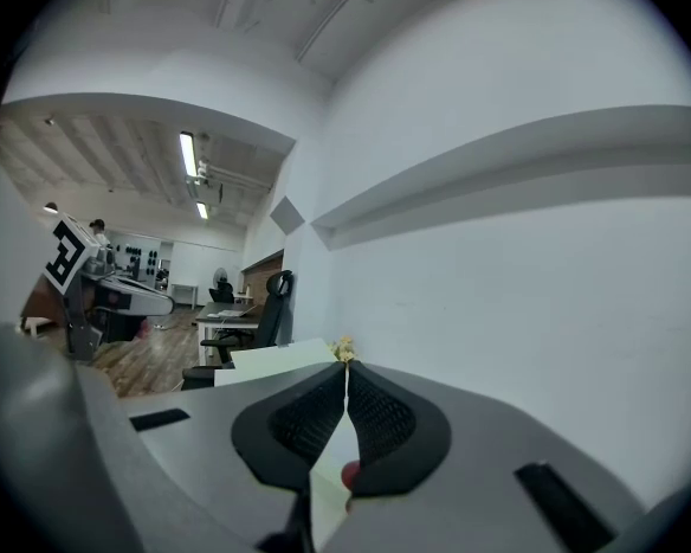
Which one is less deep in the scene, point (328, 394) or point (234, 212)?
point (328, 394)

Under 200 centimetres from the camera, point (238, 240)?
no

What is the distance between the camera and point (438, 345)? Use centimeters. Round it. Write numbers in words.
fifty-two centimetres

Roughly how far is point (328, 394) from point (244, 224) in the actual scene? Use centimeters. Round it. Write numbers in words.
six hundred thirty-four centimetres

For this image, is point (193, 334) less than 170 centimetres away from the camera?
no

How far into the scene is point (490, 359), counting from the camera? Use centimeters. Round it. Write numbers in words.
thirty-eight centimetres

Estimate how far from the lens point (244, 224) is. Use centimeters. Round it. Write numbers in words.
five hundred twenty-five centimetres

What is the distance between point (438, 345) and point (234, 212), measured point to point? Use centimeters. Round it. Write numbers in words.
five hundred sixty-eight centimetres

